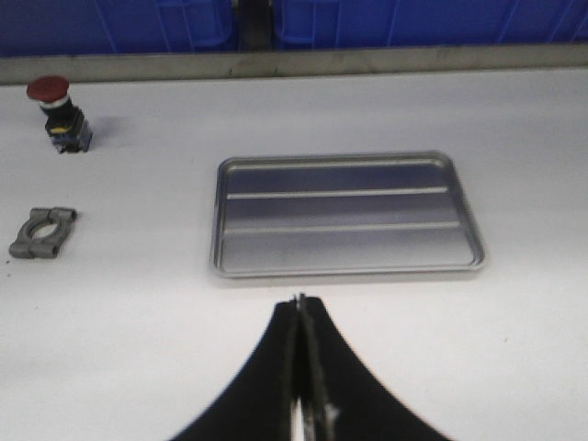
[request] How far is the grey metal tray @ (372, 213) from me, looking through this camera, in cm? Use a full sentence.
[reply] The grey metal tray @ (372, 213) has a depth from the camera of 42.5 centimeters.
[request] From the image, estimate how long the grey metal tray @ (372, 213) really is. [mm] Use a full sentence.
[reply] The longest side of the grey metal tray @ (372, 213) is approximately 236 millimeters.
